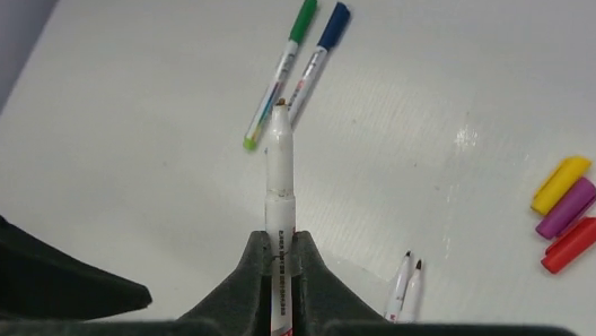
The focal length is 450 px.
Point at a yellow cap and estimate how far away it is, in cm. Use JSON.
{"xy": [573, 165], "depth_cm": 26.8}
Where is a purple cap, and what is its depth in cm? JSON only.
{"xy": [576, 201], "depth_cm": 26.3}
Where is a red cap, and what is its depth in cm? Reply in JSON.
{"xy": [588, 230], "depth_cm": 25.6}
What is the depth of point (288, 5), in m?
0.404
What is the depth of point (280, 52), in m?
0.395
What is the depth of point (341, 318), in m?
0.078
